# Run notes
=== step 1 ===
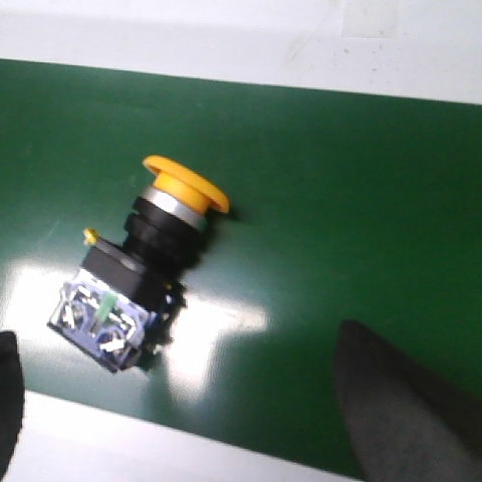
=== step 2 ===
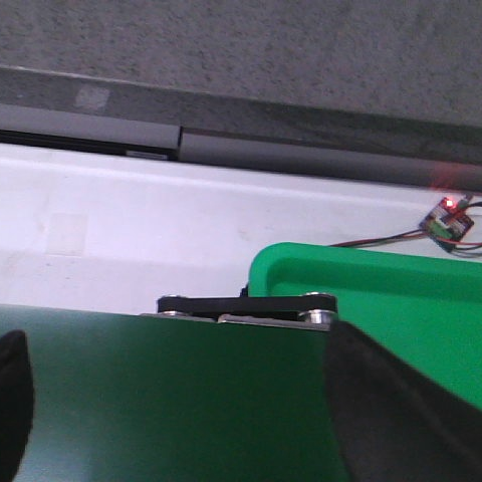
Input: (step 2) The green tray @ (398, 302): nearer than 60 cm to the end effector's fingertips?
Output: yes
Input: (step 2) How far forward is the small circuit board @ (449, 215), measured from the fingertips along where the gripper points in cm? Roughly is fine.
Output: 33 cm ahead.
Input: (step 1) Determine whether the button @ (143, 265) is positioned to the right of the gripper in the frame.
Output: no
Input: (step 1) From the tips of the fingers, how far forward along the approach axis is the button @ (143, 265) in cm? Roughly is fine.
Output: Looks like 6 cm.
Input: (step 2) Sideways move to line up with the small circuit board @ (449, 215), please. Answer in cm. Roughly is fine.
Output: My estimate is 24 cm to the right.
